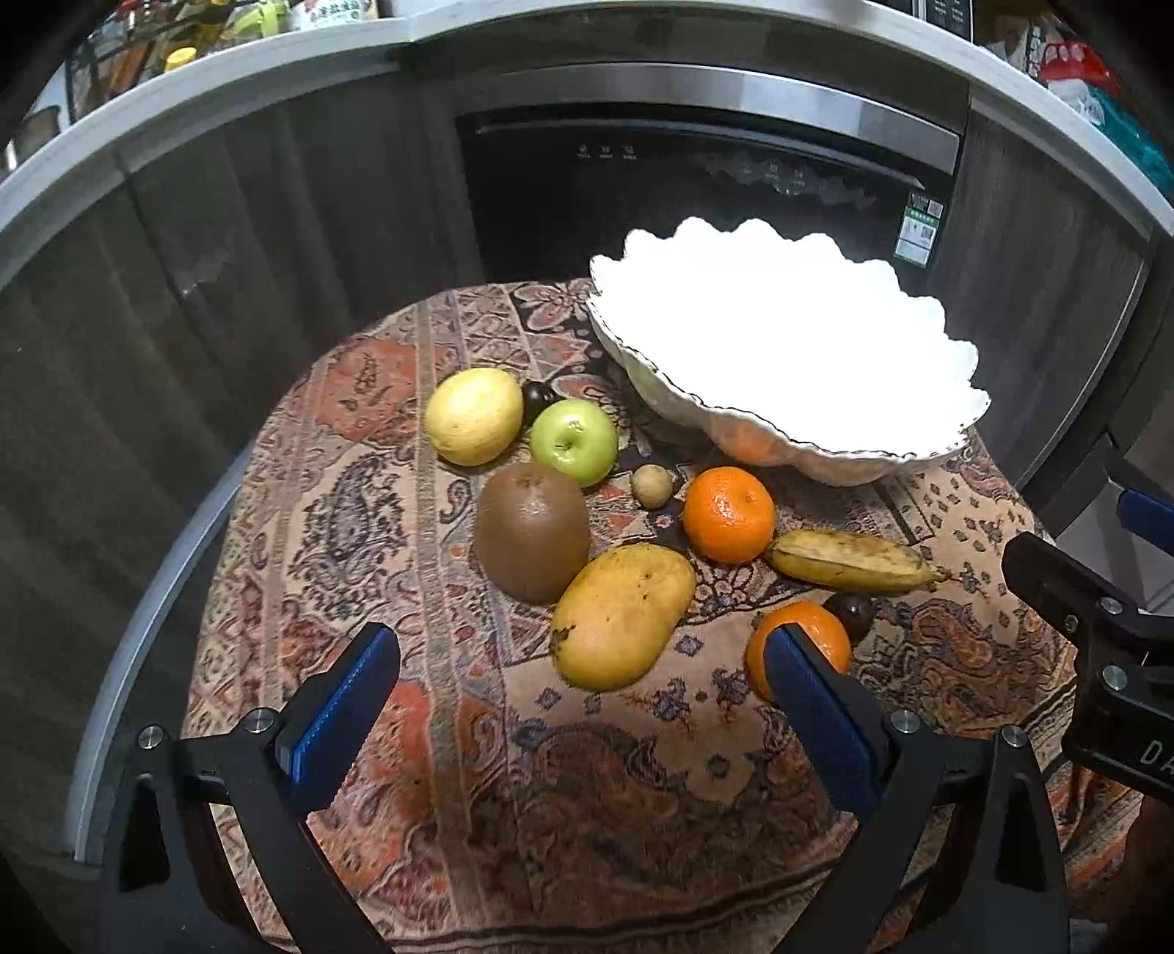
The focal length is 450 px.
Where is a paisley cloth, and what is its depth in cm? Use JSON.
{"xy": [507, 809], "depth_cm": 15.4}
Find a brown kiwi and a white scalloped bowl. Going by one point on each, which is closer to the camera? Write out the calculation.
Brown kiwi: at (532, 531), depth ≈ 17.7 cm
White scalloped bowl: at (670, 310), depth ≈ 33.0 cm
Comparison: 17.7 < 33.0
Closer: brown kiwi
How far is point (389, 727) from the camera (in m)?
0.17
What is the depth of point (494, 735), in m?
0.17
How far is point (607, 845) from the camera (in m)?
0.14
